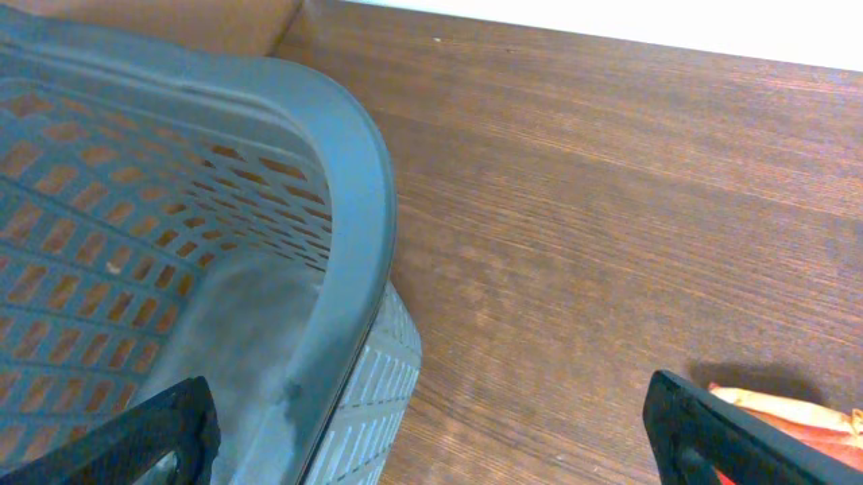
[request] What's the distance to the grey perforated plastic basket @ <154, 288> from the camera position?
[reply] 0.367m
[request] Lateral offset direction of the grey perforated plastic basket @ <154, 288> relative to the TCP: left or right?
[reply] Left
